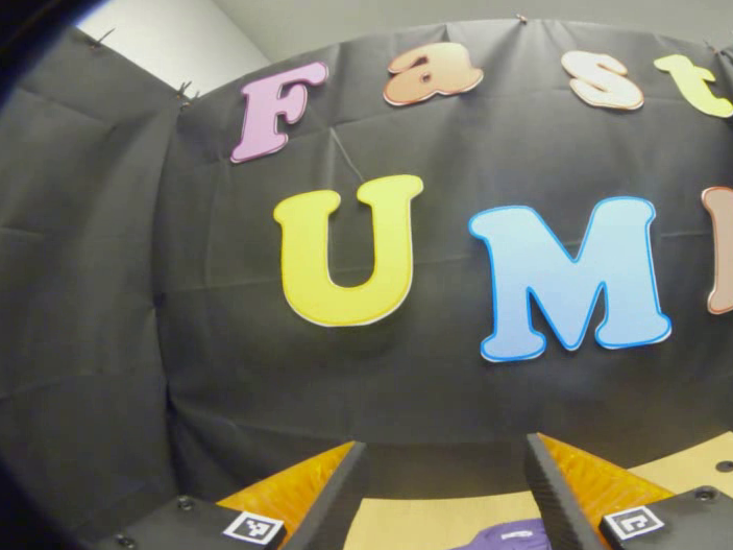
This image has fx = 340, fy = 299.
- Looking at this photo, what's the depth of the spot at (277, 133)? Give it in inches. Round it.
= 26
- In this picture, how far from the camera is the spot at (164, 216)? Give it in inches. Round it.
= 29
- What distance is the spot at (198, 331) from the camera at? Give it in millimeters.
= 677
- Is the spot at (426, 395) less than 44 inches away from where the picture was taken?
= yes
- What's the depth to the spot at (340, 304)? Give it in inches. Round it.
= 23
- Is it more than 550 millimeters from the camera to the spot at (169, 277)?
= yes
